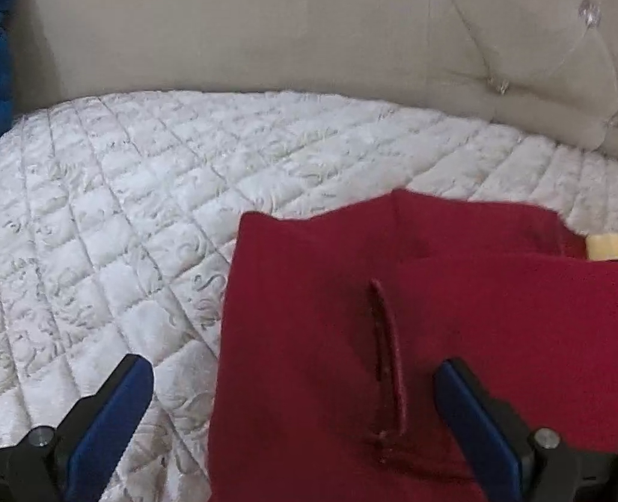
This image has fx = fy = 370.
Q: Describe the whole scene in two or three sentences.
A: A piece of dark red fabric, which looks like a folded garment, lies on a white quilted surface. Behind it is a beige padded panel with shiny buttons. Two gripper fingers with blue pads reach in from the bottom of the view.
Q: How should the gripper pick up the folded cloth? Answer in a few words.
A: Pinch a fold gently and lift slowly.
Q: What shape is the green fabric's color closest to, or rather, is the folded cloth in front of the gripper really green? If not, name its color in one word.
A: Red
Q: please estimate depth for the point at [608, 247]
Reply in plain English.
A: Somewhere near 184 mm.
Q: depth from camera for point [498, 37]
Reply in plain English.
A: Roughly 254 mm.
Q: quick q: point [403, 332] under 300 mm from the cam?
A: yes
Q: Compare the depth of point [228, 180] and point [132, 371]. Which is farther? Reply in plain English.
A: That's point [228, 180].
